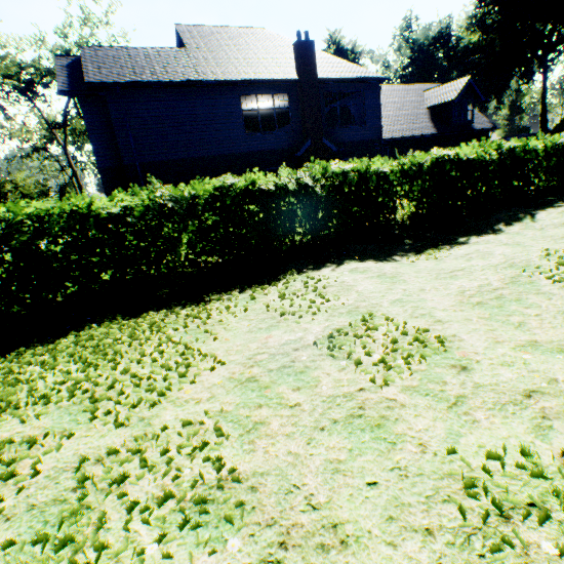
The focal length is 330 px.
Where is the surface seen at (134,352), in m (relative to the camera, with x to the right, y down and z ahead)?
(-2.19, 1.04, 5.08)

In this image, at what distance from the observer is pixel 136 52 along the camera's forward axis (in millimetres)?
16755

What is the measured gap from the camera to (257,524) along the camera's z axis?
2388 millimetres

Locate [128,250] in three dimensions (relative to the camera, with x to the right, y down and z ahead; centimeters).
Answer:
(-370, -77, 817)

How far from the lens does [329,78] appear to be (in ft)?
59.7

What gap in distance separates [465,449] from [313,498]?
50.5 inches

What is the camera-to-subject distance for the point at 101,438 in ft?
11.6

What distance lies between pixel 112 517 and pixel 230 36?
939 inches

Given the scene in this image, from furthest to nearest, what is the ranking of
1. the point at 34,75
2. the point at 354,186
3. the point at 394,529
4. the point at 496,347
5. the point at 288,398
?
the point at 34,75 > the point at 354,186 > the point at 496,347 > the point at 288,398 > the point at 394,529

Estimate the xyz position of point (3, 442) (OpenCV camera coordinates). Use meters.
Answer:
(-2.94, 1.69, 3.70)

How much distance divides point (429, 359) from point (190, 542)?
294 cm

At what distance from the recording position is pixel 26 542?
8.48 feet

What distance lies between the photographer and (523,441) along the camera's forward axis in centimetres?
260

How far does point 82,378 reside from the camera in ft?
15.3

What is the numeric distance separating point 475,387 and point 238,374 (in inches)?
106

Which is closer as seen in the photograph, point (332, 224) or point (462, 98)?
point (332, 224)

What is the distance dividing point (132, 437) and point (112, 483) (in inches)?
21.6

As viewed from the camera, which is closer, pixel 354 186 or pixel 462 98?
pixel 354 186

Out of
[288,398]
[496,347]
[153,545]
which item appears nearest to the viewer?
[153,545]

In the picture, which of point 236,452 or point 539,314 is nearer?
point 236,452

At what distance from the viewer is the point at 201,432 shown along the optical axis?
3368 millimetres

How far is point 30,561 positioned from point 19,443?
1.56m

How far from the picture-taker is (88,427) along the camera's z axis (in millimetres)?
3752
